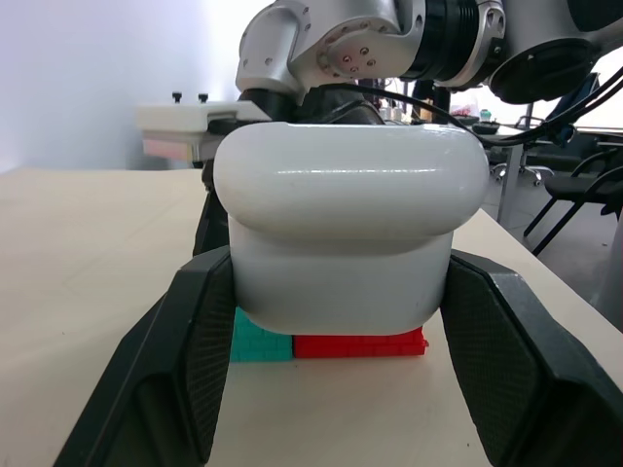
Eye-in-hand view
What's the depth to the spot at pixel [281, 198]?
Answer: The spot at pixel [281, 198] sits about 7.3cm away.
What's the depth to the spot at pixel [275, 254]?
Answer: The spot at pixel [275, 254] sits about 8.3cm away.
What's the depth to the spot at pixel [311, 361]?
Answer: The spot at pixel [311, 361] sits about 22.0cm away.
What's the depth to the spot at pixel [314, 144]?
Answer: The spot at pixel [314, 144] sits about 7.6cm away.
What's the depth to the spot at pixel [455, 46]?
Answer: The spot at pixel [455, 46] sits about 25.1cm away.
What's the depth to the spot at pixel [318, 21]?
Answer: The spot at pixel [318, 21] sits about 23.1cm away.
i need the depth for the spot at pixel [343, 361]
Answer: 22.0cm or so.
